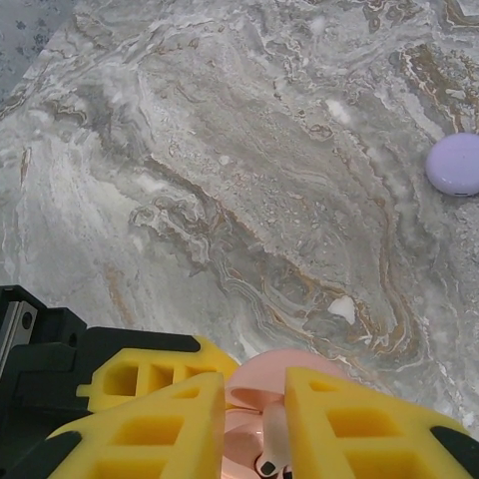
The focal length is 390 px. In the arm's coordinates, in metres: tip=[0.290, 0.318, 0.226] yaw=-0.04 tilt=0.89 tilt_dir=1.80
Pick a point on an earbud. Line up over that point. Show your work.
Earbud: pixel (273, 459)
Where the gripper would land: (275, 390)
Gap right in the image ≈ -0.004 m
Gap up in the image ≈ -0.018 m
Image right, in the arm's axes = (cos(yaw), sin(yaw)) = (cos(-0.04), sin(-0.04)) = (0.999, -0.040)
Image up, in the arm's axes = (-sin(yaw), cos(yaw)) = (0.040, 0.999)
Move = gap right * image right + gap up * image up = -0.004 * (0.999, -0.040) + (-0.018) * (0.040, 0.999) = (-0.005, -0.018) m
New position = tip + move = (0.290, 0.318) + (-0.005, -0.018) = (0.285, 0.300) m
Distance to move = sqrt((-0.005)^2 + (-0.018)^2) = 0.019 m
Lined up before moving (within 0.02 m)? 0.019 < 0.02, so yes
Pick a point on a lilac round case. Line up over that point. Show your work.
Lilac round case: pixel (462, 164)
Where the gripper would land: (275, 390)
Gap right in the image ≈ 0.103 m
Gap up in the image ≈ 0.157 m
Image right, in the arm's axes = (cos(yaw), sin(yaw)) = (cos(-0.04), sin(-0.04)) = (0.999, -0.040)
Image up, in the arm's axes = (-sin(yaw), cos(yaw)) = (0.040, 0.999)
Move = gap right * image right + gap up * image up = 0.103 * (0.999, -0.040) + 0.157 * (0.040, 0.999) = (0.109, 0.153) m
New position = tip + move = (0.290, 0.318) + (0.109, 0.153) = (0.399, 0.471) m
Distance to move = sqrt(0.109^2 + 0.153^2) = 0.188 m
Lined up before moving (within 0.02 m)? 0.188 >= 0.02, so no
